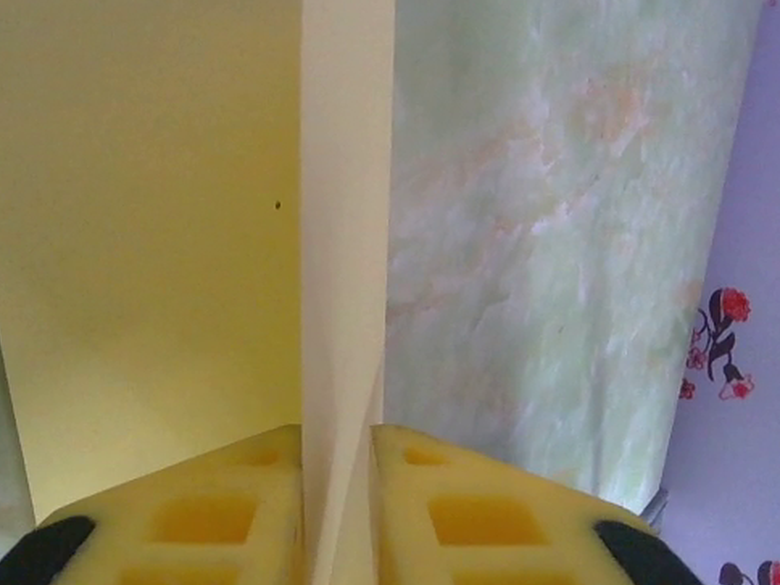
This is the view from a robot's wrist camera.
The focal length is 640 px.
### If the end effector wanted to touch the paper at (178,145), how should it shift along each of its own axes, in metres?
0.031 m left, 0.027 m up and 0.039 m forward

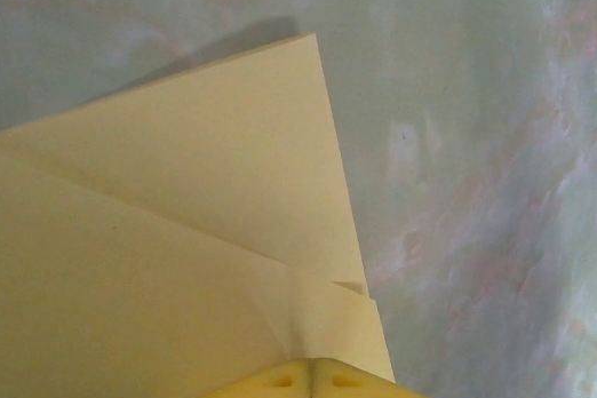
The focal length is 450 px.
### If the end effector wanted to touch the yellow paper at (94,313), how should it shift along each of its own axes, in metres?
0.030 m left, 0.030 m up and 0.022 m back

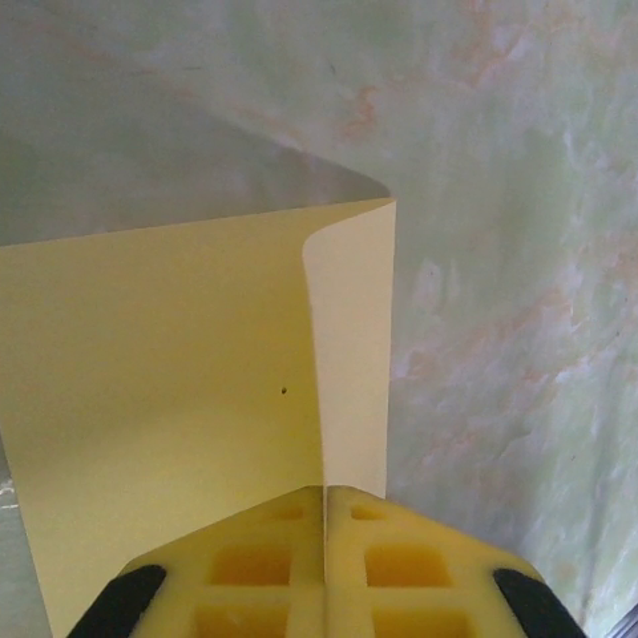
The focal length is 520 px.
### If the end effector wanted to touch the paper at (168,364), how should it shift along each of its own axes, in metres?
0.032 m left, 0.012 m up and 0.019 m forward

